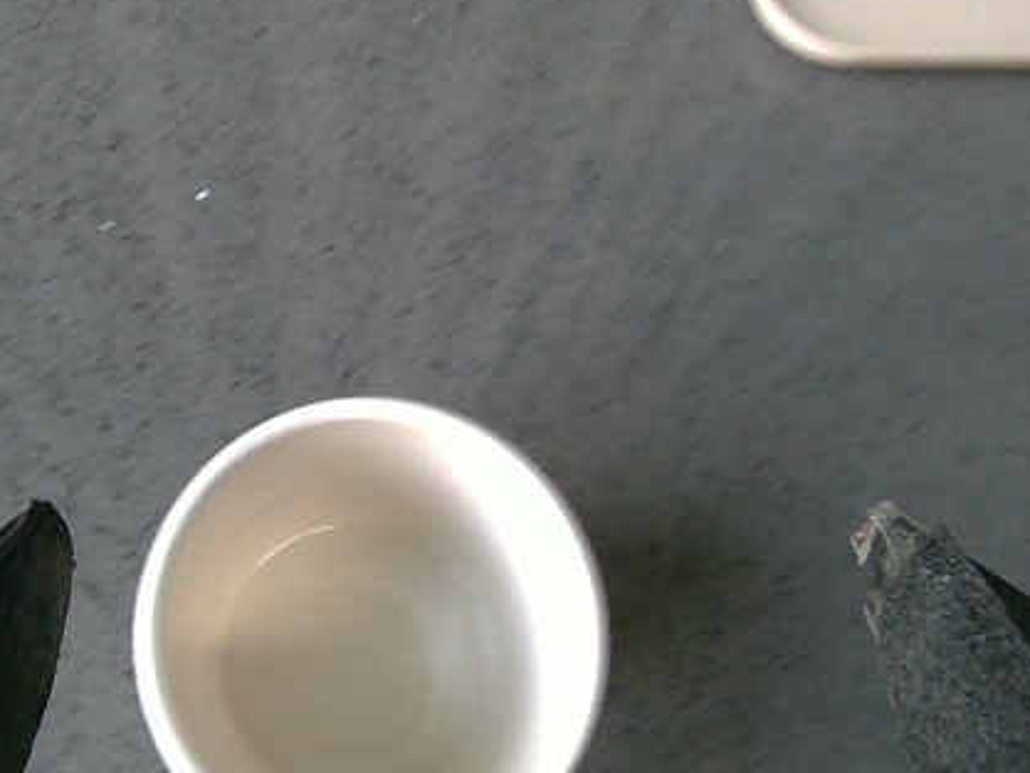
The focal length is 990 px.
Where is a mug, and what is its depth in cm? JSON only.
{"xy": [369, 626], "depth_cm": 27.4}
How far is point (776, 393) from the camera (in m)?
0.316
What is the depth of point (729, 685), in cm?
27.8
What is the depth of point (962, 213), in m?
0.352
